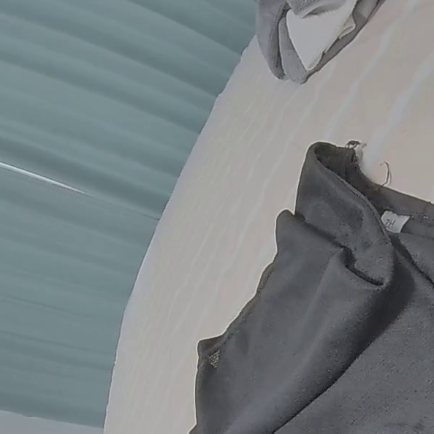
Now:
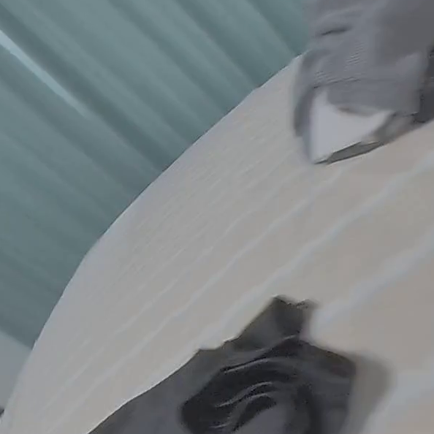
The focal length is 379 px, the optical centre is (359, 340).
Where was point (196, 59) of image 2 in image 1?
[157, 97]
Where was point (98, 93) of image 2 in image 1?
[81, 165]
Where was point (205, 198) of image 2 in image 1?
[217, 182]
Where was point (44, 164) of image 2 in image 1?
[58, 248]
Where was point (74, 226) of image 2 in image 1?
[107, 295]
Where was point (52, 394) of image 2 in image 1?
[136, 424]
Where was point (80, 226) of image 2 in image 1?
[112, 293]
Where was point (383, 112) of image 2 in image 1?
out of view
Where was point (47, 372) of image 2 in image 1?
[127, 413]
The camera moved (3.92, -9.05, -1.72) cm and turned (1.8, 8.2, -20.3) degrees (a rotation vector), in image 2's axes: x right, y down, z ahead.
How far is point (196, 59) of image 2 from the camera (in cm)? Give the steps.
In image 1: (157, 97)
Lens distortion: too large to triangulate
Depth by eye ≈ 116.7 cm
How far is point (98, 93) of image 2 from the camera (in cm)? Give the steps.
In image 1: (81, 165)
Lens distortion: too large to triangulate
Depth by eye ≈ 115.5 cm
